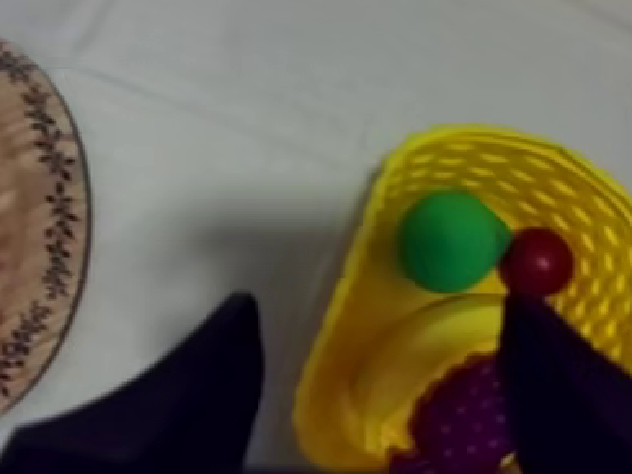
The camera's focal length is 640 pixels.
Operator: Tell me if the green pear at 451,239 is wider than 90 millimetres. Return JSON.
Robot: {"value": false}
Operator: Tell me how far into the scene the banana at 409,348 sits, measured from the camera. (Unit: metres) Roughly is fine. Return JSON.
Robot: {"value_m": 0.39}
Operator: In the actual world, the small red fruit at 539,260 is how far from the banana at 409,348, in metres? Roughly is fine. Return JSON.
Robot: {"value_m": 0.10}
